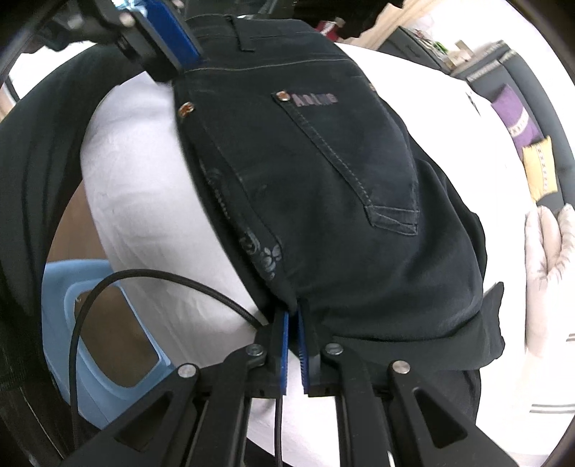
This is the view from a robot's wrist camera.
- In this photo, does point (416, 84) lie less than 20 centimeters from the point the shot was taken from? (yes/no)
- no
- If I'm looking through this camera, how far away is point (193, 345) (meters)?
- 0.112 meters
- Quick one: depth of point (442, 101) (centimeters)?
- 37.8 centimeters
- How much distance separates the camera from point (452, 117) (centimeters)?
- 37.8 centimeters
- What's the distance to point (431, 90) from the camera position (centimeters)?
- 36.4 centimeters
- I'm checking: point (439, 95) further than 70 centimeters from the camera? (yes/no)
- no
